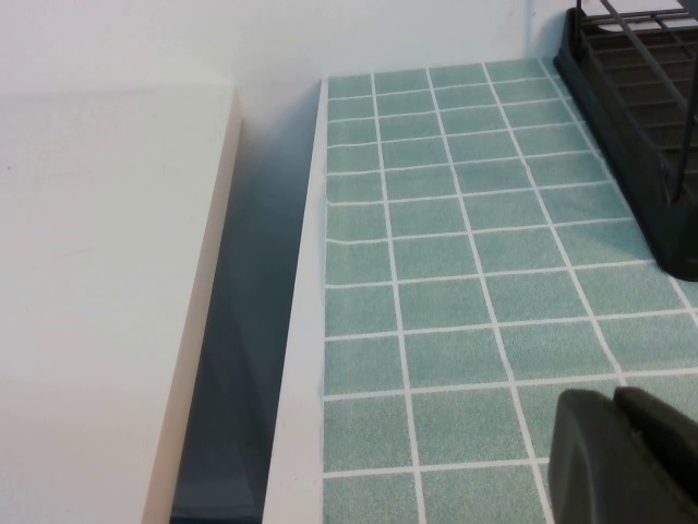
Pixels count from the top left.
Which is nearer to the camera, would you say: the spot at pixel [580, 447] or the spot at pixel [345, 143]? -> The spot at pixel [580, 447] is closest.
How far away does the spot at pixel [578, 95] sit from the point where this was shot? -> It's 561 mm away.
How far back from the lens is the spot at pixel [438, 186]? -> Looks like 499 mm.
depth from camera for the spot at pixel [151, 286] -> I'd estimate 423 mm.
Need the camera-distance difference: the spot at pixel [314, 152] minus the spot at pixel [437, 321]. -> By about 150 mm.
